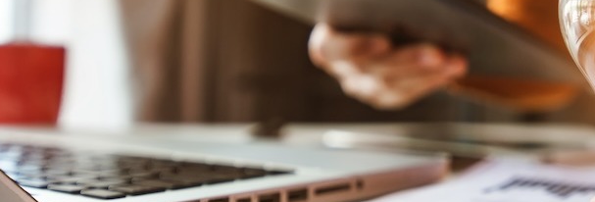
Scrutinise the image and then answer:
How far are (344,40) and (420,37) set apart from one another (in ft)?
0.25

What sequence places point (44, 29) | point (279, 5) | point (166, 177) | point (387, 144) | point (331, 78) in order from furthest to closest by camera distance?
point (331, 78), point (44, 29), point (387, 144), point (279, 5), point (166, 177)

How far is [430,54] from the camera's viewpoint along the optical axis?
0.78 metres

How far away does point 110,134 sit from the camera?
0.75m

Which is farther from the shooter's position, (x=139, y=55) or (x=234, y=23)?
(x=234, y=23)

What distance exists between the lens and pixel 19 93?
888mm

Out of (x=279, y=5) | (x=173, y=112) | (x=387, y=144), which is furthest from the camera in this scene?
(x=173, y=112)

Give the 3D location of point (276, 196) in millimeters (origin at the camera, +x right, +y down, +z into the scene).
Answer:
(-9, 47, 378)

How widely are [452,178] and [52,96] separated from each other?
54cm

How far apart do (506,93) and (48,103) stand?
23.5 inches

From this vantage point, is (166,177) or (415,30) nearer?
(166,177)

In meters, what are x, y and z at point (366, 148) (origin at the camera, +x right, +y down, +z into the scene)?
(0.06, 0.04, 0.68)

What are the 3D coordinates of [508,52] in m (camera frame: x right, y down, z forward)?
(0.20, -0.05, 0.70)

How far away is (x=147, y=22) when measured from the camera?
1577 mm

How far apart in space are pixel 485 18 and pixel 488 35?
0.10m

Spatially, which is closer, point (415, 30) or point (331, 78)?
point (415, 30)

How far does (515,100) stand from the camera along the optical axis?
3.55 feet

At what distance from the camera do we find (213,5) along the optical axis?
6.04 ft

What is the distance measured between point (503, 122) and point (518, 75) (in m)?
1.07

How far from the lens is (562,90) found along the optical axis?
1.11 m

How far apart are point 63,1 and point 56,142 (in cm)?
78

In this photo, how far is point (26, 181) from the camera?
1.26ft

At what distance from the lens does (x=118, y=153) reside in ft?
1.76
